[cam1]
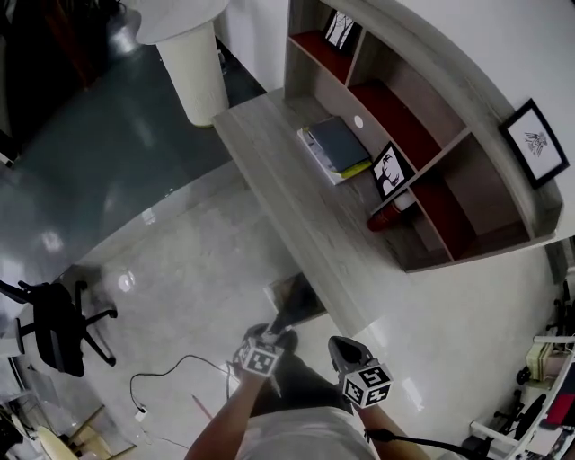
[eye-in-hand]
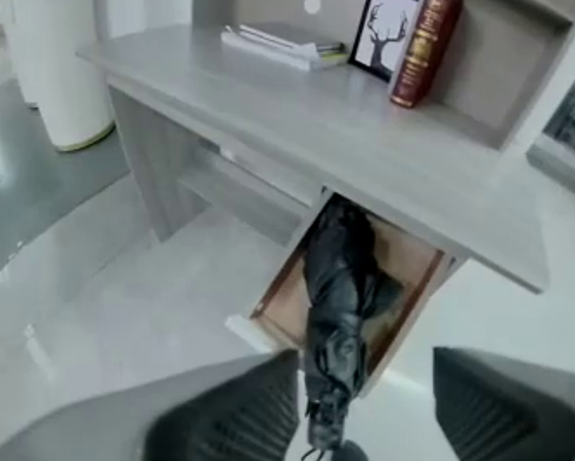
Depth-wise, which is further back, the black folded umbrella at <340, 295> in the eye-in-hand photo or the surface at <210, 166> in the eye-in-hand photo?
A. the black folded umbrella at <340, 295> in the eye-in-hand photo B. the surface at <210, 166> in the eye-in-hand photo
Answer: B. the surface at <210, 166> in the eye-in-hand photo
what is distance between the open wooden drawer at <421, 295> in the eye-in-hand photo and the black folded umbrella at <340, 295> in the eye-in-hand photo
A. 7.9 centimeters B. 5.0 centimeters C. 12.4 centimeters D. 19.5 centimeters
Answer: C. 12.4 centimeters
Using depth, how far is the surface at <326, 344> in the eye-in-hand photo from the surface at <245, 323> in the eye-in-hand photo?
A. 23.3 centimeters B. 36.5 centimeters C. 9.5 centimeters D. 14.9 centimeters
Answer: D. 14.9 centimeters
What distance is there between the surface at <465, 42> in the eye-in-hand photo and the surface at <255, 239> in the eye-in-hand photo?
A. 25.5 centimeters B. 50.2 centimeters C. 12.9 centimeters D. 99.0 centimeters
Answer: D. 99.0 centimeters
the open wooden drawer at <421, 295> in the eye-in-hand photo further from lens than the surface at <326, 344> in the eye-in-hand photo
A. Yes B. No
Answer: A. Yes
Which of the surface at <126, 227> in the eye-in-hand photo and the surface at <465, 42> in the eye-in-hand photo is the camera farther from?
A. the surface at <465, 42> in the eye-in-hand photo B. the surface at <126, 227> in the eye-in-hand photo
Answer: B. the surface at <126, 227> in the eye-in-hand photo
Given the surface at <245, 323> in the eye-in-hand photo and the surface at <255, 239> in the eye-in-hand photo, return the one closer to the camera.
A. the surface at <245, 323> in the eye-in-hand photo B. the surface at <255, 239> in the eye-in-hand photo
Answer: A. the surface at <245, 323> in the eye-in-hand photo
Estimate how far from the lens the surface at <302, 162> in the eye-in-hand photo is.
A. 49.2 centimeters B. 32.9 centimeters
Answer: B. 32.9 centimeters
